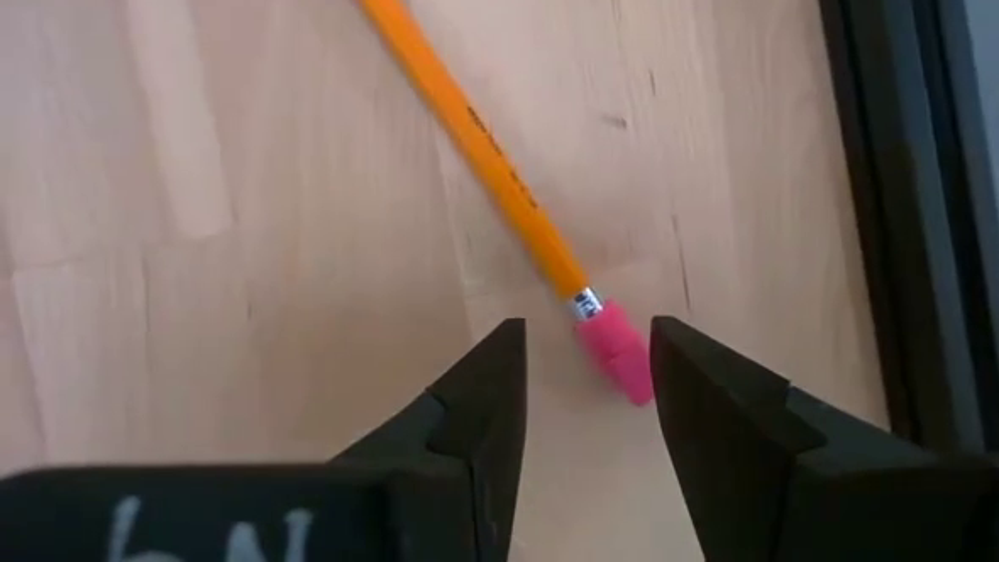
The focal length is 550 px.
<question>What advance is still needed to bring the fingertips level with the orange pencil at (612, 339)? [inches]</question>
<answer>0.7 in</answer>
